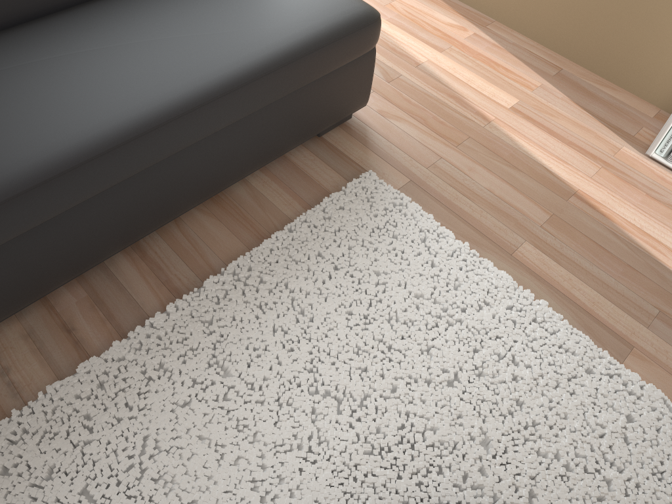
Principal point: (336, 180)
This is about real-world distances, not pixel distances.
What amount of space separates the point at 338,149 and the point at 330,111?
0.50 feet

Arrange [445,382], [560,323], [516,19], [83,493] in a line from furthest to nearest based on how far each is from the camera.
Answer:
[516,19], [560,323], [445,382], [83,493]

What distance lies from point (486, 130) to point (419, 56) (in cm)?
50

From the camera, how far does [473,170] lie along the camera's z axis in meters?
2.04

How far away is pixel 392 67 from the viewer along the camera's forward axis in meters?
2.42

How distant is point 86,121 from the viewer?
1.37 metres

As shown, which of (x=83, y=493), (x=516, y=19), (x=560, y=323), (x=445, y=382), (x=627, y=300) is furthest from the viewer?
(x=516, y=19)

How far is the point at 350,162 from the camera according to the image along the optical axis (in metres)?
2.02

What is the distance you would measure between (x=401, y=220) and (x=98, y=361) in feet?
3.09

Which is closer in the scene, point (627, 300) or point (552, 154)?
point (627, 300)

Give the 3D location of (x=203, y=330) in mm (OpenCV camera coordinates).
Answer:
(-348, 394, 1519)

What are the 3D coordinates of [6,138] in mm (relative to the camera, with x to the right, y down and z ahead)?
(-749, -97, 1314)

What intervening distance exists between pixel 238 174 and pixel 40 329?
690 mm

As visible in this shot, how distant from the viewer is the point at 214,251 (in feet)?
5.66

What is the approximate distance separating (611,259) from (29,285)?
5.51 ft

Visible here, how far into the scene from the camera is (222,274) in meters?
1.65

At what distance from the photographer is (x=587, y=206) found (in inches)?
77.6

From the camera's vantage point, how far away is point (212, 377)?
4.68 feet

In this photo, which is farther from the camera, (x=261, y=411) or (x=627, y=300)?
(x=627, y=300)

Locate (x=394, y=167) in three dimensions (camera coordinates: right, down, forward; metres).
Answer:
(0.20, -0.05, 2.03)

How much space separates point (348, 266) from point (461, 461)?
1.94 ft

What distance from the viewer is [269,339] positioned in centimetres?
151

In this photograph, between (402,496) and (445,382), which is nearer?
(402,496)
